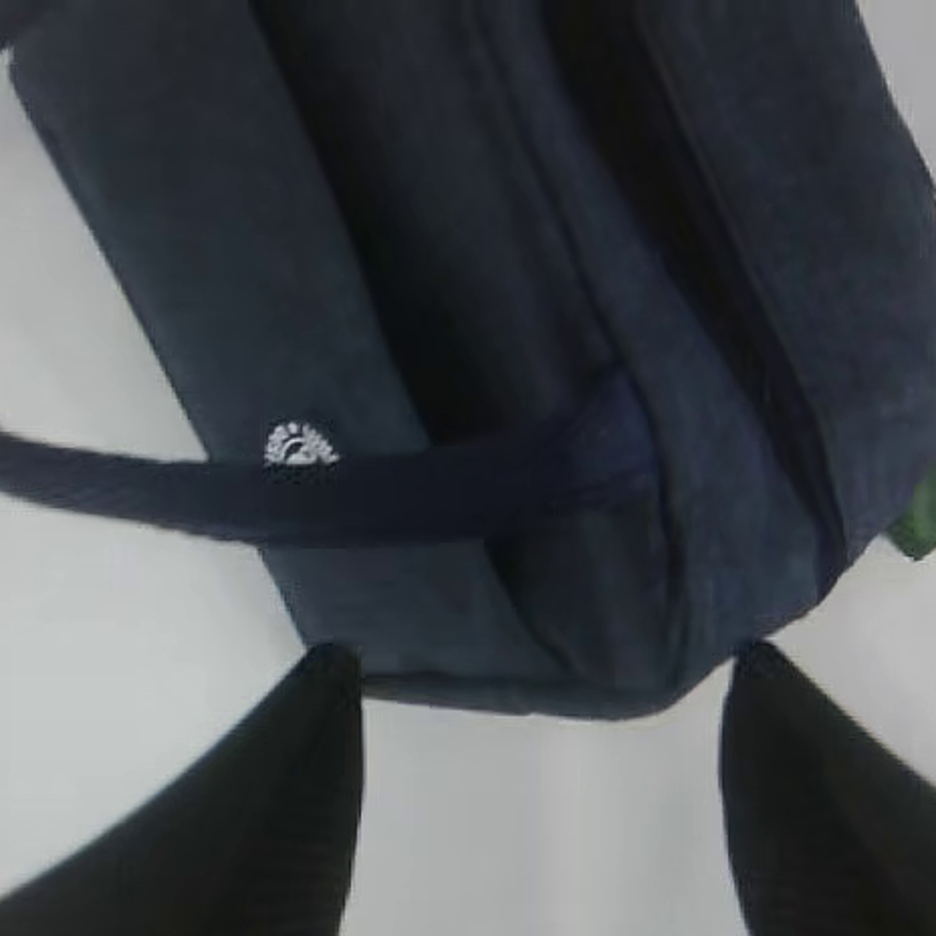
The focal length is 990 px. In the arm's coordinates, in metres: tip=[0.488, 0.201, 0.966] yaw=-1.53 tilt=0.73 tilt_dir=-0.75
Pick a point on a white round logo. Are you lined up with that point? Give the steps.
White round logo: pixel (295, 444)
Going straight down, the gripper lands at: (155, 637)
Gap right in the image ≈ 0.015 m
Gap up in the image ≈ 0.051 m
Image right, in the arm's axes = (cos(yaw), sin(yaw)) = (cos(-1.53), sin(-1.53)) = (0.041, -0.999)
Image up, in the arm's axes = (-sin(yaw), cos(yaw)) = (0.999, 0.041)
Move = gap right × image right + gap up × image up = 0.015 × (0.041, -0.999) + 0.051 × (0.999, 0.041) = (0.052, -0.013) m
Goal = tip + move = (0.488, 0.201) + (0.052, -0.013) = (0.540, 0.188) m
Length of the move = √(0.052² + (-0.013)²) = 0.054 m
Lined up (within 0.02 m)? 0.054 ≥ 0.02, so no
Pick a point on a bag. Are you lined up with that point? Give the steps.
Bag: pixel (563, 297)
Going straight down, the gripper lands at: (155, 637)
Gap right in the image ≈ 0.021 m
Gap up in the image ≈ 0.065 m
Image right, in the arm's axes = (cos(yaw), sin(yaw)) = (cos(-1.53), sin(-1.53)) = (0.041, -0.999)
Image up, in the arm's axes = (-sin(yaw), cos(yaw)) = (0.999, 0.041)
Move = gap right × image right + gap up × image up = 0.021 × (0.041, -0.999) + 0.065 × (0.999, 0.041) = (0.066, -0.018) m
Goal = tip + move = (0.488, 0.201) + (0.066, -0.018) = (0.554, 0.183) m
Length of the move = √(0.066² + (-0.018)²) = 0.068 m
Lined up (within 0.02 m)? 0.068 ≥ 0.02, so no
